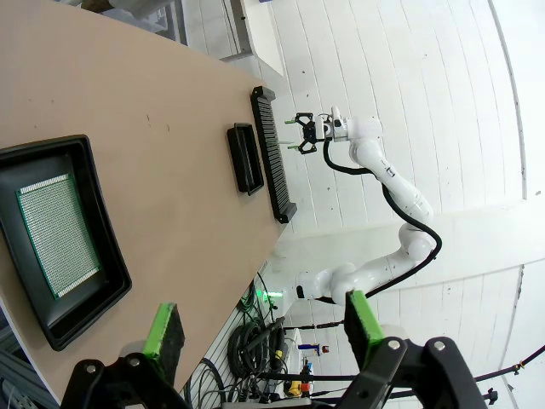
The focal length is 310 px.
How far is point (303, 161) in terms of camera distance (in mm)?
2220

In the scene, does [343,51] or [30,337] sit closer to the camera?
[30,337]

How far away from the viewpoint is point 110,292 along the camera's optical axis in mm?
311

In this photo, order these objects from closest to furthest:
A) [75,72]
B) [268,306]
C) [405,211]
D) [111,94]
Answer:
[75,72] → [111,94] → [405,211] → [268,306]

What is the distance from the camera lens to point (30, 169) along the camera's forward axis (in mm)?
241

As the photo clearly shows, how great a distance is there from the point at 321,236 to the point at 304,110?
0.930 m

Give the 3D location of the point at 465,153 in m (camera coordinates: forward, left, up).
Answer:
(1.884, -1.394, 0.393)

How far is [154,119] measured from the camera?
0.472 m

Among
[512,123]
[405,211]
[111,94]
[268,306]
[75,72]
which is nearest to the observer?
[75,72]

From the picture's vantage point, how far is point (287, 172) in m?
2.272

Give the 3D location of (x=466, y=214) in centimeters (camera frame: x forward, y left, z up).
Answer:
(192.1, -141.1, -4.2)

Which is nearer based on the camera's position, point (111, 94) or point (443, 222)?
point (111, 94)

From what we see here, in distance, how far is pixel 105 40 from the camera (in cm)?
35.6

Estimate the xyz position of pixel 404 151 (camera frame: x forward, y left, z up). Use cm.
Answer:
(200.3, -93.9, 40.3)

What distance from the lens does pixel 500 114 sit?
1.734m

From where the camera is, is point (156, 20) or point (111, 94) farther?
point (156, 20)

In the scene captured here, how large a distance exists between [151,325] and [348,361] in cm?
257.2

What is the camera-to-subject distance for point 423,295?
219.8cm

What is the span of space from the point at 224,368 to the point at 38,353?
2.392 ft

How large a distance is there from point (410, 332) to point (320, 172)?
1566 mm

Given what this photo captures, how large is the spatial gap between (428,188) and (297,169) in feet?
3.208

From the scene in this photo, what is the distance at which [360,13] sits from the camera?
1829mm

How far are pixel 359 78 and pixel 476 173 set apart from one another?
1.096 m
